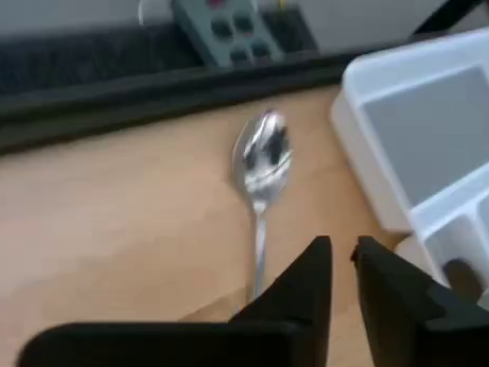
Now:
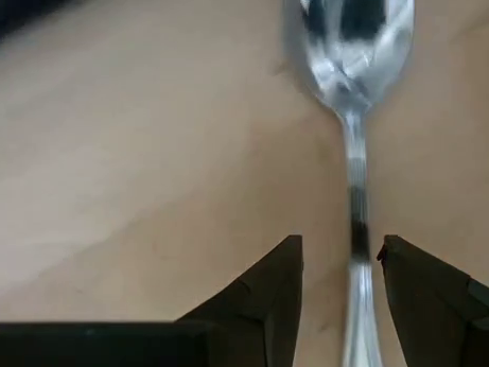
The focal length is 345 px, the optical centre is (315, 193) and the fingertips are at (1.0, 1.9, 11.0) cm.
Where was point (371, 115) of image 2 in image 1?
[269, 209]
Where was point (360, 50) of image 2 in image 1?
[267, 174]
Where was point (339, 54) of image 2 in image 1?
[258, 175]
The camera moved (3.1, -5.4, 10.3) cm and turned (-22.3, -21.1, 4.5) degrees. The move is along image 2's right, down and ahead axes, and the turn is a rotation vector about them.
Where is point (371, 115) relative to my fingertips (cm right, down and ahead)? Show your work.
In image 1: (269, 209)
Lens distortion: small
With the camera's turn undone = (269, 209) rotated by (22.3, 21.1, -4.5) degrees = (396, 66)
Parallax in y = 66 - 115 = -49 px
Pixels from centre = 66 - 193 = -127 px
Depth = (focal length * move down - pixels from centre * move ahead) / parallax = (345 * (-5.4) - (-127) * 10.3) / (-49) = (-1863 - (-1308.1)) / (-49) = -554.9 / (-49) = 11.3 cm
Right of the camera = (x - centre x) * depth / focal length = (371 - 315) * 11.3 / 345 = 1.8 cm
Down from the camera = (y - centre y) * depth / focal length = (115 - 193) * 11.3 / 345 = -2.6 cm
From the fingertips = (right, down, depth) - fingertips = (1.8, -2.6, 11.3) - (1.0, 1.9, 11.0) = (0.8, -4.5, 0.3) cm
Between the fingers? no
